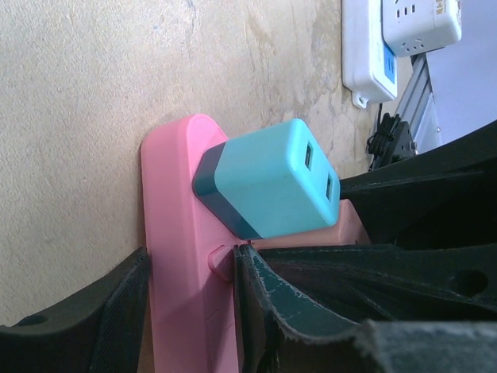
If the teal charger seen at (270, 179) had been mistakenly moved to exactly where the pink socket strip seen at (179, 206) is, which way would it need to go back in the image, left or right?
right

If this photo were mirrored by mistake, on which side of the teal charger seen at (270, 179) would the pink socket strip seen at (179, 206) appear, left or right?
right

